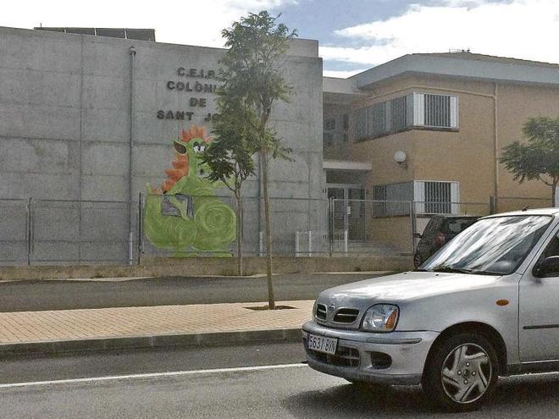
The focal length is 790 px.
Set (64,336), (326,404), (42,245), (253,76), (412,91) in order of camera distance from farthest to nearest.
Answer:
(412,91), (42,245), (253,76), (64,336), (326,404)

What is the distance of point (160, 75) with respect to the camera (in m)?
26.2

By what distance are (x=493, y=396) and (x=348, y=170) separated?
2599cm

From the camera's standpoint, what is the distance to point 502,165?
31509mm

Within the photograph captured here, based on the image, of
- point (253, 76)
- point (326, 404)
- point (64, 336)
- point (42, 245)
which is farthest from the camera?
point (42, 245)

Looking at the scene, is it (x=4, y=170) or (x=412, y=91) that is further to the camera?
(x=412, y=91)

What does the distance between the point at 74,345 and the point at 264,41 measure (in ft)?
20.4

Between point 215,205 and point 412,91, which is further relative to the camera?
point 412,91

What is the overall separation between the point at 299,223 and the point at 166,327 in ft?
52.6

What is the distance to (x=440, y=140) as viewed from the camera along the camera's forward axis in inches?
1195

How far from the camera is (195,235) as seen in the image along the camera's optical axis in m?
25.3

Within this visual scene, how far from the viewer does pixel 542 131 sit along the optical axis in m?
29.1

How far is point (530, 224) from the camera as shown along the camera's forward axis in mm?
6625

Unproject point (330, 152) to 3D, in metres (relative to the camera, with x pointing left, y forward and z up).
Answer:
(-2.21, 33.91, 2.44)

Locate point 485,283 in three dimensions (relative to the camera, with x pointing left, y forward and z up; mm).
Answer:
(-1568, 5973, -567)

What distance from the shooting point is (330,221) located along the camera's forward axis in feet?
84.4

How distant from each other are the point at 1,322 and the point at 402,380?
25.4 feet

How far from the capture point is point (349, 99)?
33.4 metres

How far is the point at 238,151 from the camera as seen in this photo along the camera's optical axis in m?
15.4

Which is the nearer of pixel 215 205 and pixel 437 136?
pixel 215 205

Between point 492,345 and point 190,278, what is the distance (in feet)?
50.0

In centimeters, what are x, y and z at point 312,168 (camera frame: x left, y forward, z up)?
(-116, 2795, 144)

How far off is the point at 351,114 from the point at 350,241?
994 centimetres
